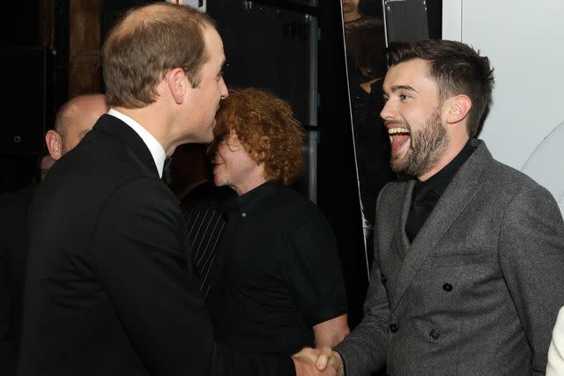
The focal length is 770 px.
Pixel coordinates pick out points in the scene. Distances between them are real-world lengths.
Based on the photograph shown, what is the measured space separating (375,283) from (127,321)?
103cm

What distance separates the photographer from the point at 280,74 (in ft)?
11.7

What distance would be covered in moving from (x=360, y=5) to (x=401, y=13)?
19cm

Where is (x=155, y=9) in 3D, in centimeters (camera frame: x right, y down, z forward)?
(-29, -42, 178)

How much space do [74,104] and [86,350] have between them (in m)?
1.62

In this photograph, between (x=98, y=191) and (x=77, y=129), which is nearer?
(x=98, y=191)

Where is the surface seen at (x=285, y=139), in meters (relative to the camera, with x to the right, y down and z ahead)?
(0.01, -0.18, 2.84)

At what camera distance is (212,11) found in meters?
3.11

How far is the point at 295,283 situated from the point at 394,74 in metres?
0.73

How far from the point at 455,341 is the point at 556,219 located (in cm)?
39

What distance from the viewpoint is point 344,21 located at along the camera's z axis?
8.96 feet

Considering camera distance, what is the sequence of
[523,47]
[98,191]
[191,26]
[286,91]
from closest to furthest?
[98,191], [191,26], [523,47], [286,91]

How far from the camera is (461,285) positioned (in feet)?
6.28

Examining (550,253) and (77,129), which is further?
(77,129)

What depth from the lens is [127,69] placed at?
68.7 inches

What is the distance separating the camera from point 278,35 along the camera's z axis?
11.6 ft

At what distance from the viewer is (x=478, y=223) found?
6.32 feet

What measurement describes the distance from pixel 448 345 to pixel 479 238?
0.94 ft

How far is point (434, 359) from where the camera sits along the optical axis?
196 centimetres

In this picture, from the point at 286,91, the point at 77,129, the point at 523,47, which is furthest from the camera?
the point at 286,91

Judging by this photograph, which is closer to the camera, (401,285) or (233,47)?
(401,285)

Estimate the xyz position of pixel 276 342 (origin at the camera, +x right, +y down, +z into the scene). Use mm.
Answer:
(-18, 499, 2473)

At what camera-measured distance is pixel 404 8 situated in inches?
98.9
